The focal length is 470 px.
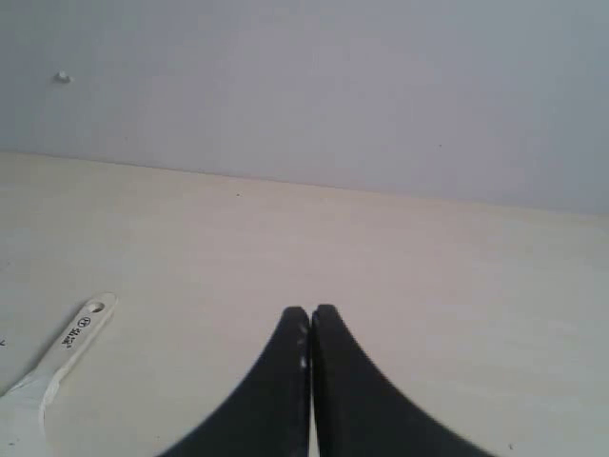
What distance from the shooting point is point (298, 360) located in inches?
3.52

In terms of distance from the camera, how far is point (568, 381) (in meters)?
0.397

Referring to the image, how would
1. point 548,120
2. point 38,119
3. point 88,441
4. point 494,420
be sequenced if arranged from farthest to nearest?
point 38,119, point 548,120, point 494,420, point 88,441

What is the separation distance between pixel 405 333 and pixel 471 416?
9.1 centimetres

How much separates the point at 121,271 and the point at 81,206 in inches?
6.17

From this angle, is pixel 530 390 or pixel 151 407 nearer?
pixel 151 407

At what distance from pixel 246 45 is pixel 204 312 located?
362 millimetres

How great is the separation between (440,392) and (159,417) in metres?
0.214

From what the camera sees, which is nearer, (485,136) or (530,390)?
(530,390)

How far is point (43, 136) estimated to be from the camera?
72.9 cm

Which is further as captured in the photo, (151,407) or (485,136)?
(485,136)

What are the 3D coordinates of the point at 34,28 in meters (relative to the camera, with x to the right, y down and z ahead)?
(-0.367, -0.248, 0.648)

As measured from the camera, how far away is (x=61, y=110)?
27.70 inches

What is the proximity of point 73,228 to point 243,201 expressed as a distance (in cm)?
20.6

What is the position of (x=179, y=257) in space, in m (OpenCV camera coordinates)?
(-0.134, 0.052, 0.507)

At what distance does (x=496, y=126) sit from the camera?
24.73 inches

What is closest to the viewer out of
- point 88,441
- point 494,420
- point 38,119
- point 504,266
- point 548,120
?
point 88,441

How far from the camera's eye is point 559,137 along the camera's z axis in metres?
0.625

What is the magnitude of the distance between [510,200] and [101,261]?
1.793 feet

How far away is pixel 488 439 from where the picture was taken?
342mm

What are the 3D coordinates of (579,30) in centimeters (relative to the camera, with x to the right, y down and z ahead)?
(32.5, -21.1, 55.8)

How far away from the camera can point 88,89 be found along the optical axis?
0.682 m

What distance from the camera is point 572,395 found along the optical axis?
38.4 cm
